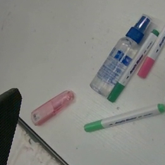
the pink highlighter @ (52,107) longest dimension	87 mm
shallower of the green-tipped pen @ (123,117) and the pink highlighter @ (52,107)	The green-tipped pen
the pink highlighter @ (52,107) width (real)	25 mm
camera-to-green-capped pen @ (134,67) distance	357 mm
